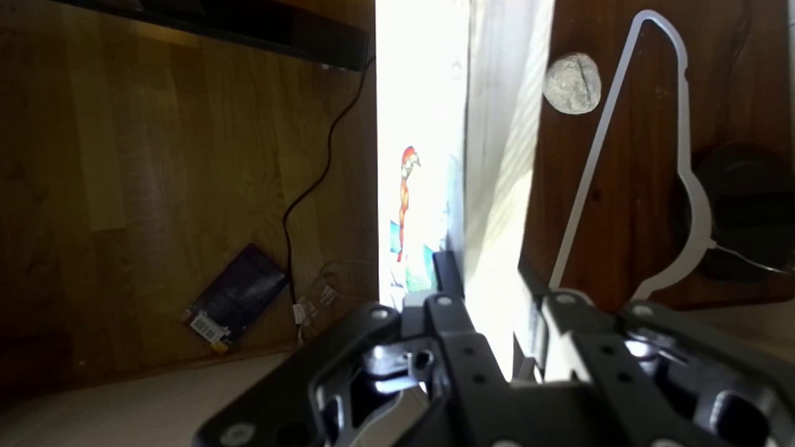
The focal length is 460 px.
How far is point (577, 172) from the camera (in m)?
0.467
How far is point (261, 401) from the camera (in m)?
0.090
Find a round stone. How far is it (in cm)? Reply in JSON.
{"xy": [574, 84], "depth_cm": 44.9}
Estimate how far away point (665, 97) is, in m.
0.482
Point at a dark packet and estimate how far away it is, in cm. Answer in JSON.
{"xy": [239, 298], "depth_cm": 88.4}
